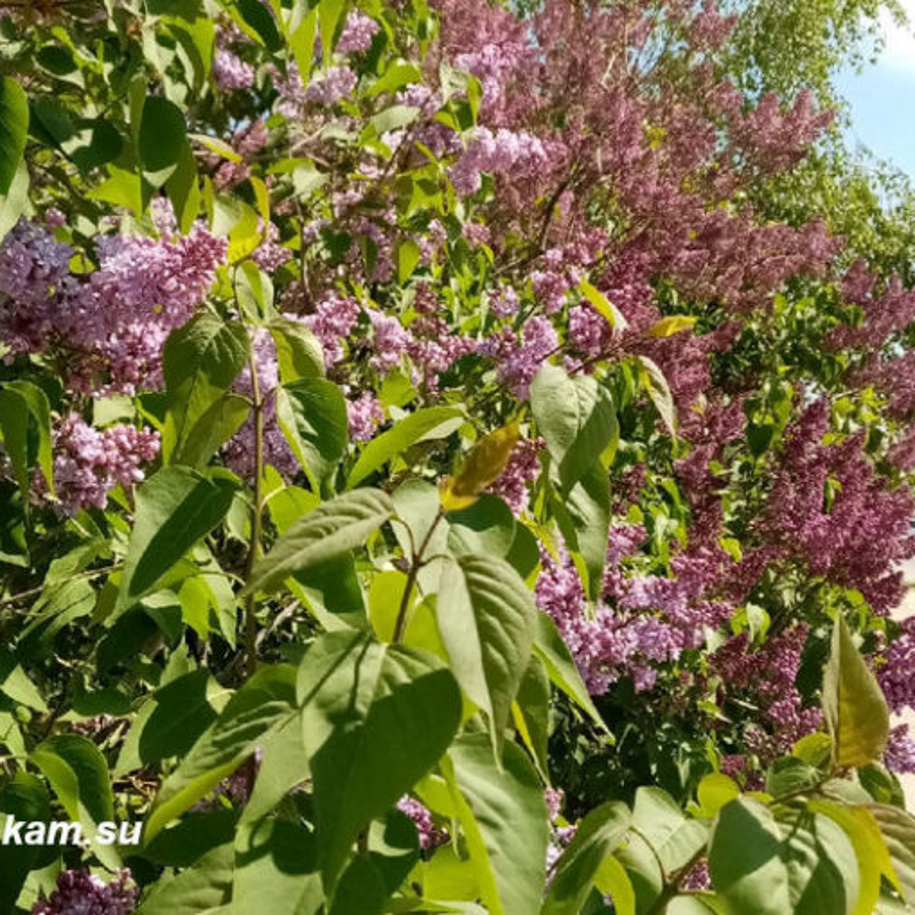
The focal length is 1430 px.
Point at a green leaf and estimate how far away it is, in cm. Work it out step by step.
Location: (369, 732)
Edge pixels: (329, 887), (392, 644)
Size in the image = sqrt((392 - 329)^2 + (887 - 644)^2) = 251 px
True size ≈ 9.2 cm
Distance from the camera = focal length * true size / size in the image = 1430 * 9.2 / 251 = 52.4 cm
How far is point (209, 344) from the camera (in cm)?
68.2
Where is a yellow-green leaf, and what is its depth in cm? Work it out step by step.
Location: (852, 703)
Edge pixels: (838, 615), (861, 764)
Size in the image = sqrt((861 - 838)^2 + (764 - 615)^2) = 151 px
True size ≈ 6.3 cm
Distance from the camera = focal length * true size / size in the image = 1430 * 6.3 / 151 = 59.7 cm
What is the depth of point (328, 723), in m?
0.523
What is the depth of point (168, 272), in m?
0.874
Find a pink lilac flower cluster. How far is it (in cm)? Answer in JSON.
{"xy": [103, 301], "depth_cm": 88.2}
